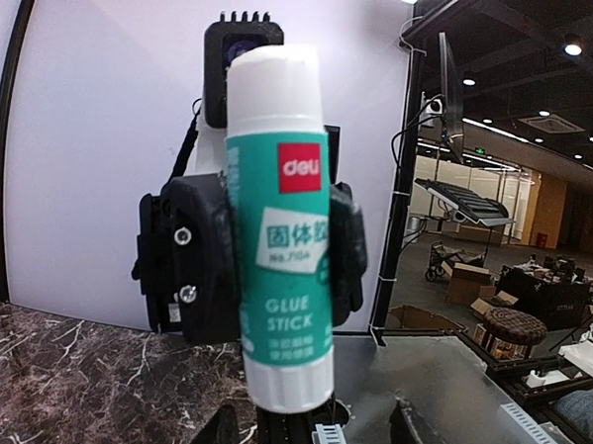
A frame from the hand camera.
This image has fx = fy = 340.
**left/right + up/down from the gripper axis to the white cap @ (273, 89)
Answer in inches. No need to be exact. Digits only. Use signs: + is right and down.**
[0, -3]

